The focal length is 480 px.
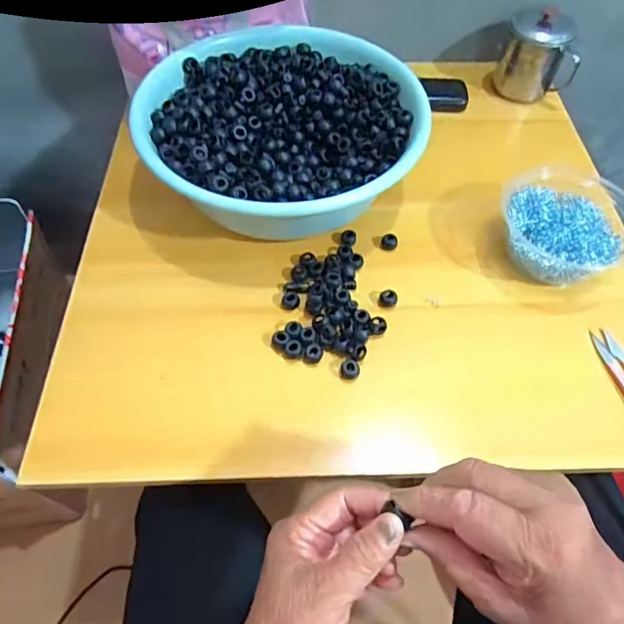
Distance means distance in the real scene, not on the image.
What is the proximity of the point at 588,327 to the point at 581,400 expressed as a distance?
0.074m

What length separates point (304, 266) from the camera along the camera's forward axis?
0.492 metres

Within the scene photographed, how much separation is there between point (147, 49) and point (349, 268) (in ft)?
1.166

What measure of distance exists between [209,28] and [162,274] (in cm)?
31.4

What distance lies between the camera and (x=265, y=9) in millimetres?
577

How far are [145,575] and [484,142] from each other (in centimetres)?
72.1

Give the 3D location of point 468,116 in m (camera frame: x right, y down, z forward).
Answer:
(0.237, -0.296, 0.721)

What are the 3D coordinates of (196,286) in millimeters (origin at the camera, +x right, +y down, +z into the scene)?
(-115, -26, 475)

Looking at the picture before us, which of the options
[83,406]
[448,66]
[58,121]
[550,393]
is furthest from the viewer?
[58,121]

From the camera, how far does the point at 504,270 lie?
19.95 inches

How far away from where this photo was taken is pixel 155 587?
1.398 ft

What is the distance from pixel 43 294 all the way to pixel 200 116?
42.2 cm

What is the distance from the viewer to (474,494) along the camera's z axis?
243mm

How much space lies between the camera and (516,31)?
23.96 inches

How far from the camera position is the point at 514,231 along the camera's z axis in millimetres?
478

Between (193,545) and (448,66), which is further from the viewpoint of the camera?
(448,66)

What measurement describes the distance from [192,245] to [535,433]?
0.387 metres

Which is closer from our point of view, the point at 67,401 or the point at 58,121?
the point at 67,401

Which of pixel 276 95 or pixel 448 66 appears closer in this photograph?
pixel 276 95

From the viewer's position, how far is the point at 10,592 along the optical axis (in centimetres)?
78.6

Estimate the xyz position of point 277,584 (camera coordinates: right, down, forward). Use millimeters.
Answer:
(-19, 149, 261)

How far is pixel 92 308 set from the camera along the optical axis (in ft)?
1.453

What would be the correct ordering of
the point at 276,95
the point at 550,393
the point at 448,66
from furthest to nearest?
1. the point at 448,66
2. the point at 276,95
3. the point at 550,393
